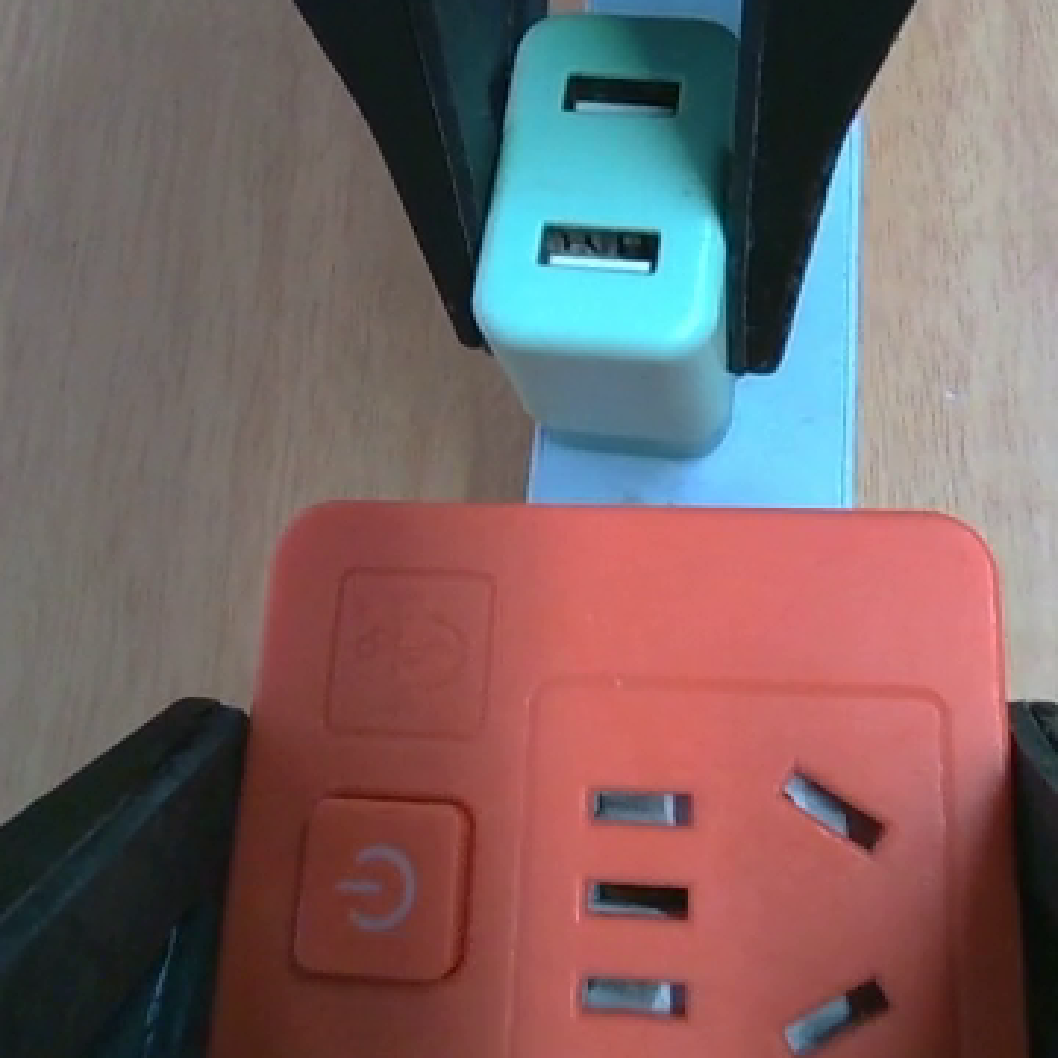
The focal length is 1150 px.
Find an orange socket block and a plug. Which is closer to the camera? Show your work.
Orange socket block: at (627, 792), depth ≈ 8.6 cm
Plug: at (601, 277), depth ≈ 11.7 cm
Depths: 8.6 < 11.7
Answer: orange socket block
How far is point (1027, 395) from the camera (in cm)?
18.4
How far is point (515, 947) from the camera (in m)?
0.08
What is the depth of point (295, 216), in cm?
21.2
